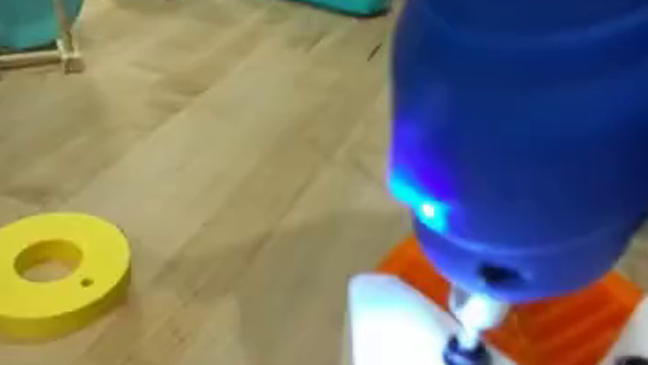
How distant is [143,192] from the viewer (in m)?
0.466

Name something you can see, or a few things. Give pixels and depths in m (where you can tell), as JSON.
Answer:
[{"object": "yellow ring", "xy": [48, 270]}, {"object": "rack", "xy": [30, 61], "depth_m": 0.599}, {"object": "screwdriver", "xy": [600, 58], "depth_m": 0.096}, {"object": "screw", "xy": [468, 353]}]

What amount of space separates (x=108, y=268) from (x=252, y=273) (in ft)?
0.276

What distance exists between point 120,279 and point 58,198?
11.0 cm

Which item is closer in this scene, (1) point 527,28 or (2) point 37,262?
(1) point 527,28

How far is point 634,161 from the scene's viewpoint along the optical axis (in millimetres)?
106

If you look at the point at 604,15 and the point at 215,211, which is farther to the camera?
the point at 215,211

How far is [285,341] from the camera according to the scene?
1.200ft

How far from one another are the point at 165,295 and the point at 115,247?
0.137 feet

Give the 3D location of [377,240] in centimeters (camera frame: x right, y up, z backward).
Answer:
(3.5, -3.9, -44.5)

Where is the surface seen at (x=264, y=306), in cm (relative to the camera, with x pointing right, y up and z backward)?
(-3.4, -7.2, -38.7)

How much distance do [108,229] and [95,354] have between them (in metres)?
0.085

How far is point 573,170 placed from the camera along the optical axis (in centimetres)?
10.7

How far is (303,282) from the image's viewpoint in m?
0.405

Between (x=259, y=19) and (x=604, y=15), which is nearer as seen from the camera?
(x=604, y=15)

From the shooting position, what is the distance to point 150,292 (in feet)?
1.273

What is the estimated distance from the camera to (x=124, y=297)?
0.382 metres

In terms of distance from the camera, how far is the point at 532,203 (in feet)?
0.368
